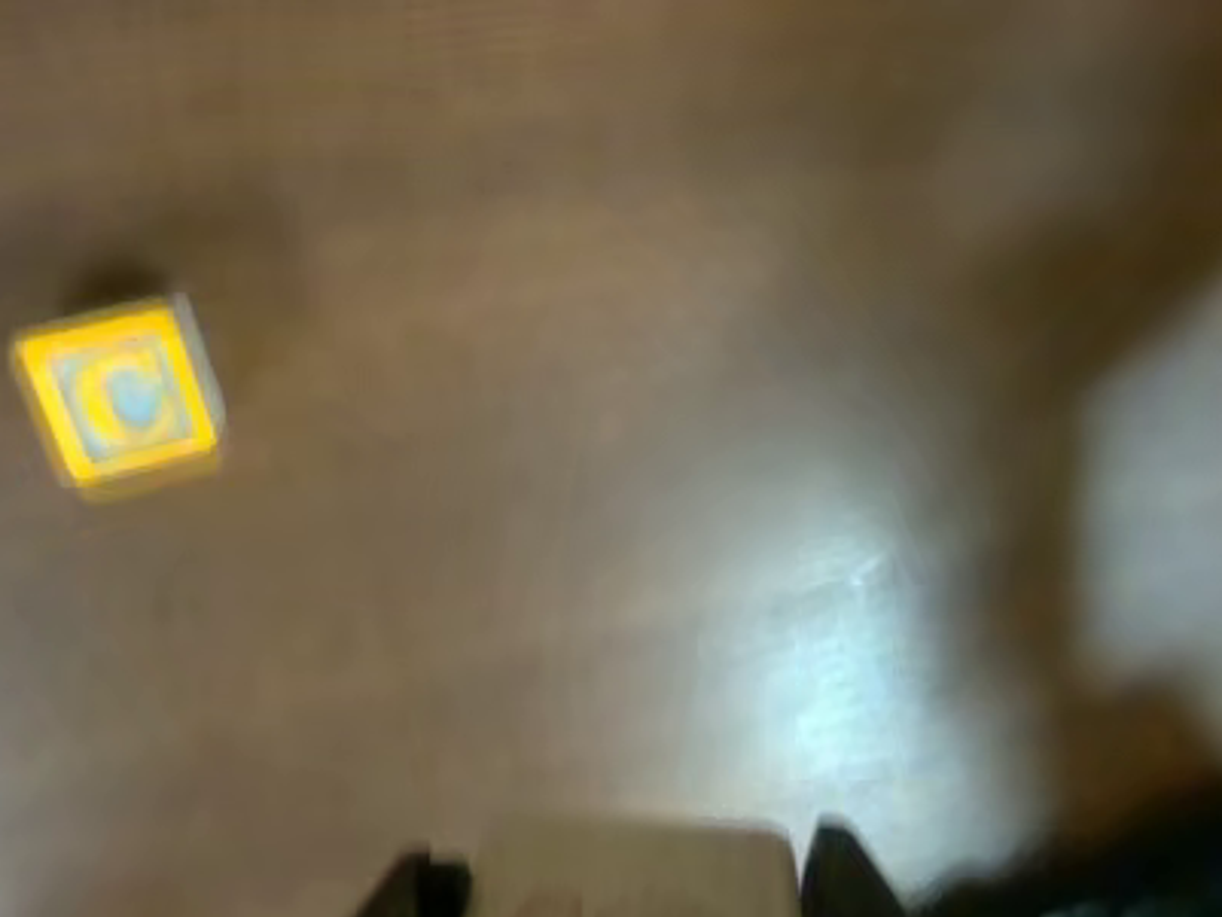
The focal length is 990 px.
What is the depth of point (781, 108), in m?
0.25
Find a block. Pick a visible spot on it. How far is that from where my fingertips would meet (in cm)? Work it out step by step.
Where the fingertips would meet: at (593, 901), depth: about 9.5 cm
Block: at (117, 379), depth: about 19.7 cm
Ahead = object depth - fingertip depth = 19.7 - 9.5 = 10.2 cm
Right of the fingertips: about -9.6 cm
Down from the fingertips: about -6.8 cm
Distance = sqrt(ahead^2 + right^2 + down^2) = sqrt(10.2^2 + (-9.6)^2 + (-6.8)^2) = 15.6 cm
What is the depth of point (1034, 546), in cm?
31.8
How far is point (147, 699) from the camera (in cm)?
25.3
